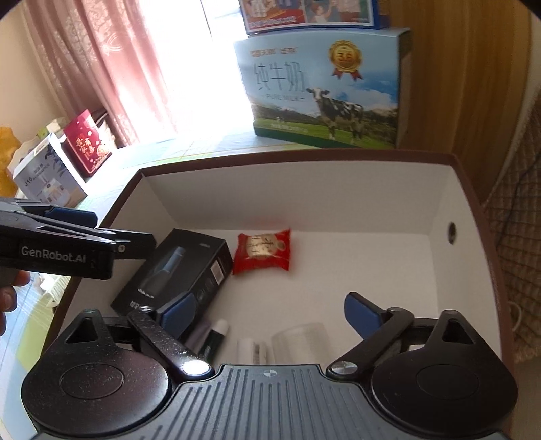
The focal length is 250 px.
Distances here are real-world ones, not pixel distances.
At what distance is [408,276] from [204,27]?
1.61 metres

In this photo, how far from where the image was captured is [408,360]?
0.180 ft

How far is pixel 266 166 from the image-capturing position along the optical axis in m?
0.23

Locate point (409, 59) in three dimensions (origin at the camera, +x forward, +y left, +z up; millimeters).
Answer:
(266, -207, 259)

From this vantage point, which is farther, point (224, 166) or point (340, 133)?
point (340, 133)

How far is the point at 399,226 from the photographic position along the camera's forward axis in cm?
26.3

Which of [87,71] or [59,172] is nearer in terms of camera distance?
[59,172]

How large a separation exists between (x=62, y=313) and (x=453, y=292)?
0.36 meters

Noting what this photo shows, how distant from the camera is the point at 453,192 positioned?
18.2 centimetres

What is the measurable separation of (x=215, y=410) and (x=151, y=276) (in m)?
0.23

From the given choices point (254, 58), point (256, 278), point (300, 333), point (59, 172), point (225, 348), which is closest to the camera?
point (300, 333)

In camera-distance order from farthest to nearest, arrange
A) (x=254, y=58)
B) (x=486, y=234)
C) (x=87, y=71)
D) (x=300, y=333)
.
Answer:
(x=87, y=71)
(x=254, y=58)
(x=300, y=333)
(x=486, y=234)

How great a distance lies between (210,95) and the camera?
1437mm

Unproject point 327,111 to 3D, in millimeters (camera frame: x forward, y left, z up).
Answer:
(348, -88, 187)

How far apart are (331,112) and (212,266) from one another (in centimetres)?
28.1

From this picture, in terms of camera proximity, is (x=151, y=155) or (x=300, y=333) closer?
(x=300, y=333)

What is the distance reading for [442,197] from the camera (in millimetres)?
209

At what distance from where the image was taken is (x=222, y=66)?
1.31 m

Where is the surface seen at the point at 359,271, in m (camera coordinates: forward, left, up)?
(0.259, -0.097, -0.040)

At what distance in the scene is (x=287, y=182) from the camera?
24.6 centimetres

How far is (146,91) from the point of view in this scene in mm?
1259

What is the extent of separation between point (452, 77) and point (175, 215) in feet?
1.96

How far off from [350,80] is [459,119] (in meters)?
0.36
